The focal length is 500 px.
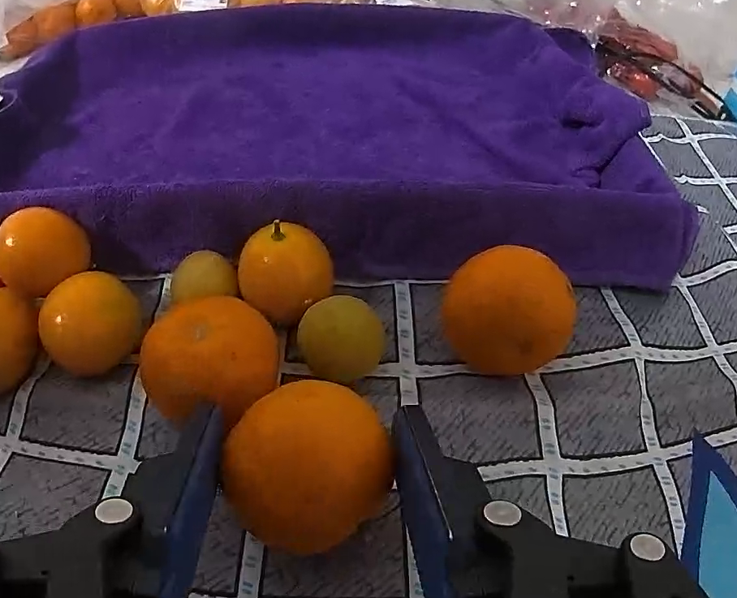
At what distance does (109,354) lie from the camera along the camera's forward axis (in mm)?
138

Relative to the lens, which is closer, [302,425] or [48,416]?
[302,425]

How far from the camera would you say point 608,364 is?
158 mm

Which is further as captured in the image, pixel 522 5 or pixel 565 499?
pixel 522 5

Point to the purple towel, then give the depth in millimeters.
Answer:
(299,128), 236 millimeters

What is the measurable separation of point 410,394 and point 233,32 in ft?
0.872

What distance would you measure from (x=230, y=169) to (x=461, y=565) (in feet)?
0.623

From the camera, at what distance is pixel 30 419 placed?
13.1cm

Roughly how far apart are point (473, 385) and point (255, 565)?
8.3 cm

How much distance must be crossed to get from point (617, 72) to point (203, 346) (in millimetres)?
352

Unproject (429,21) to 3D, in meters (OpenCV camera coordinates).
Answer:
(0.045, -0.183, 0.294)

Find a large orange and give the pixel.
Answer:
[306,465]

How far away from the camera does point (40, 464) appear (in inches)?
4.77

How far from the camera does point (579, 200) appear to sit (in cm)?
16.3

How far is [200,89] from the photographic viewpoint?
26.6 centimetres

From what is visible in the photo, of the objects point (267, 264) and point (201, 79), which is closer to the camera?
point (267, 264)

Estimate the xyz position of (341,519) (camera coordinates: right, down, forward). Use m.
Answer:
(-0.004, 0.043, 0.091)

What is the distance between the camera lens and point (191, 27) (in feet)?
0.926

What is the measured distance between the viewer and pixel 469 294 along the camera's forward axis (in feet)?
0.469
